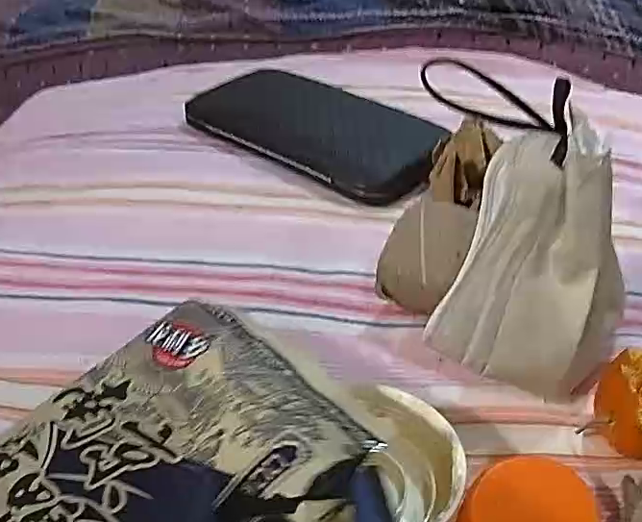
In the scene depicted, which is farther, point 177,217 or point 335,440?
point 177,217

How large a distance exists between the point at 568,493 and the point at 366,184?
7.23 inches

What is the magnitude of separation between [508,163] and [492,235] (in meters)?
0.023

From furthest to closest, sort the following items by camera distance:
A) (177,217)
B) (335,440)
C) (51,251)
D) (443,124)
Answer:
(443,124) > (177,217) > (51,251) > (335,440)

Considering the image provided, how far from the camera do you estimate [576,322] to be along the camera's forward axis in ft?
0.572

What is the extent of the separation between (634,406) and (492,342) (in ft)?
0.158

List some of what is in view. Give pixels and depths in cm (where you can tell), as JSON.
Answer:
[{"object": "white bowl", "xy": [416, 461], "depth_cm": 15.7}, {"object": "striped tabletop", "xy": [51, 250], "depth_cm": 25.3}, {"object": "printed snack wrapper", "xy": [128, 481]}]

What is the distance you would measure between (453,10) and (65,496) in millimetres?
855

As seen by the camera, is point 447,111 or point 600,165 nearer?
point 600,165

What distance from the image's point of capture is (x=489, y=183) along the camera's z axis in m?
0.183

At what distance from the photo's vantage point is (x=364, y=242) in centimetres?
26.2

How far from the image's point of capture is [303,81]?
0.376 meters

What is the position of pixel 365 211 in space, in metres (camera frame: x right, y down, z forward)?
(0.021, -0.024, 0.284)

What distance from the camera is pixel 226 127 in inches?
13.22

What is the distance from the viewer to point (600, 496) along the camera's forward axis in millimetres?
152

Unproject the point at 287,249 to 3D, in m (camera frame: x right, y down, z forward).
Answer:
(-0.014, -0.005, 0.255)

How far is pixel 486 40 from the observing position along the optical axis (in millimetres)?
807

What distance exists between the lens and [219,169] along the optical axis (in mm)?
314
